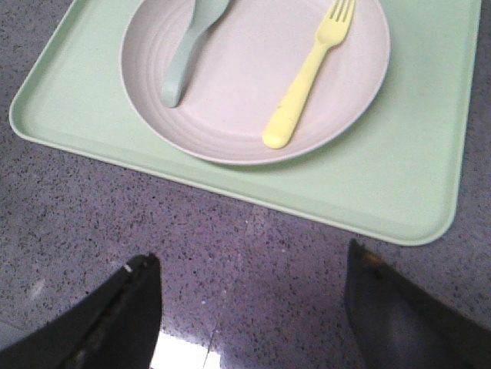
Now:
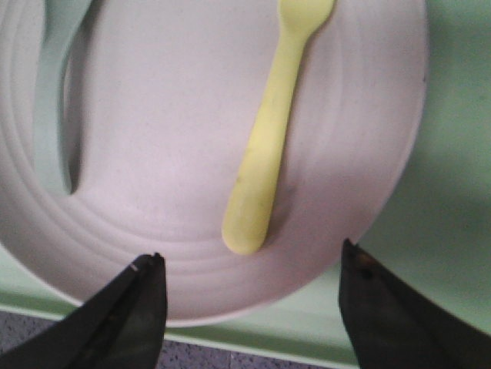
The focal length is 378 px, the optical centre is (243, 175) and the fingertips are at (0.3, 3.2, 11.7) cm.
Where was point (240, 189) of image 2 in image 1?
[279, 111]
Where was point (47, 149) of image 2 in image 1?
[173, 80]
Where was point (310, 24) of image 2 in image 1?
[331, 42]
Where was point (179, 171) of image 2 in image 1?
[242, 103]
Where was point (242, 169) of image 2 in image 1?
[282, 102]
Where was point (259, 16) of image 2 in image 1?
[304, 39]
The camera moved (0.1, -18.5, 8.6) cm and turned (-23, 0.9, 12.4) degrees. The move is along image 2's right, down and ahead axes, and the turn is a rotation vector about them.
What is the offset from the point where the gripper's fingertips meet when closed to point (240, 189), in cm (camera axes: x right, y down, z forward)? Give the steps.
Match in image 1: (279, 111)
Lens distortion: small
Corrected for the turn = (279, 111) rotated by (23, -0.9, -12.4) degrees = (243, -73)
Parallax in y = -73 - 189 = -262 px
Pixels from centre = -73 - 175 = -248 px
Depth = (focal length * move down - pixels from centre * move ahead) / parallax = (378 * (-18.5) - (-248) * 8.6) / (-262) = (-6993 - (-2132.8)) / (-262) = -4860.2 / (-262) = 18.6 cm
Right of the camera = (x - centre x) * depth / focal length = (240 - 243) * 18.6 / 378 = -0.1 cm
Down from the camera = (y - centre y) * depth / focal length = (189 - 175) * 18.6 / 378 = 0.7 cm
Offset = (right, down, depth) - fingertips = (-0.1, 0.7, 18.6) - (0.3, 3.2, 11.7) = (-0.4, -2.5, 6.9) cm
Between the fingers? no
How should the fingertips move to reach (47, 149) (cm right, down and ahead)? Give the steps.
Match in image 1: (173, 80)
Lens distortion: small
Corrected for the turn = (173, 80) rotated by (23, -0.9, -12.4) degrees = (110, -86)
Parallax in y = -86 - 149 = -235 px
Pixels from centre = -86 - 175 = -261 px
Depth = (focal length * move down - pixels from centre * move ahead) / parallax = (378 * (-18.5) - (-261) * 8.6) / (-235) = (-6993 - (-2244.6)) / (-235) = -4748.4 / (-235) = 20.2 cm
Right of the camera ~ -10.3 cm
Down from the camera ~ -1.4 cm
Offset = (right, down, depth) - fingertips = (-10.3, -1.4, 20.2) - (0.3, 3.2, 11.7) = (-10.6, -4.6, 8.5) cm
Between the fingers? no
